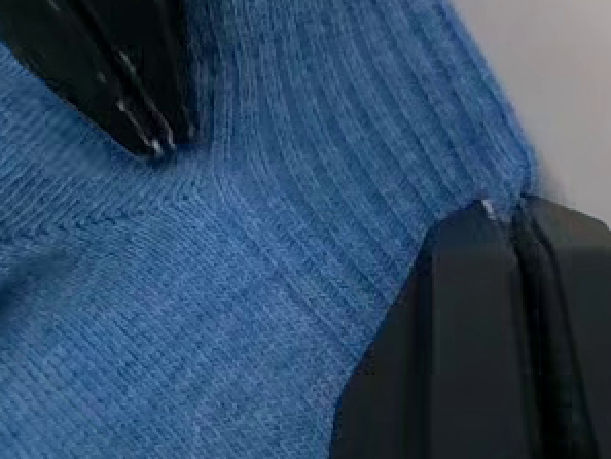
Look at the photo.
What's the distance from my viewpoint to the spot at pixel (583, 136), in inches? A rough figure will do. 4
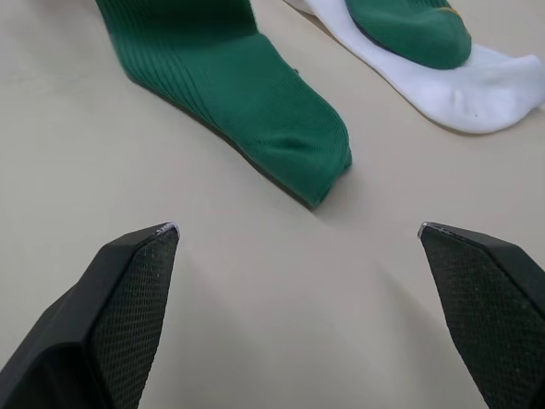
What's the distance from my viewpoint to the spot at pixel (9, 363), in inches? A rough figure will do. 2
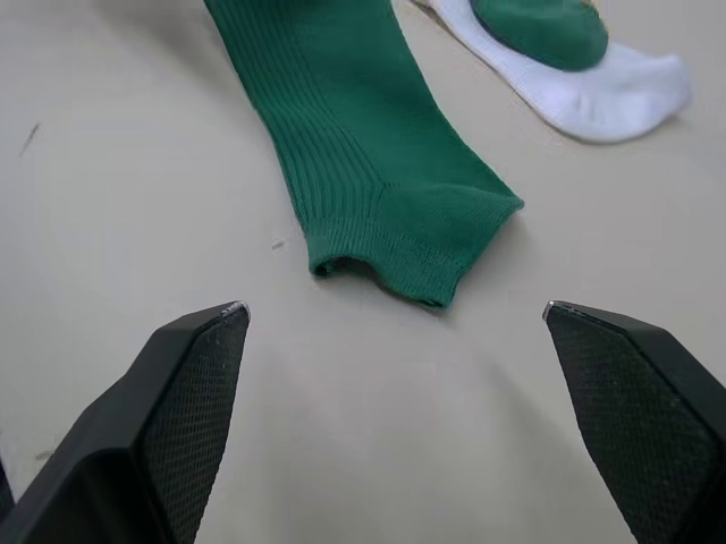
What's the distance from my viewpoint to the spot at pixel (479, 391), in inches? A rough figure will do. 6
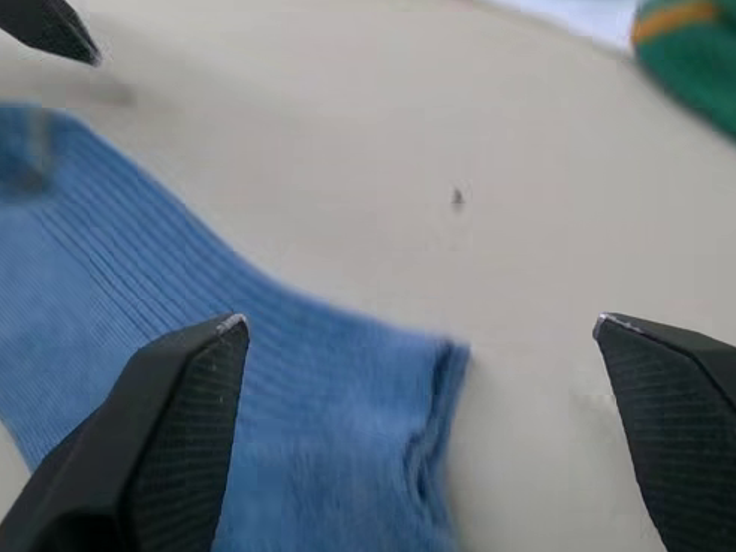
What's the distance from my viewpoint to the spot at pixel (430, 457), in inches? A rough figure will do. 5
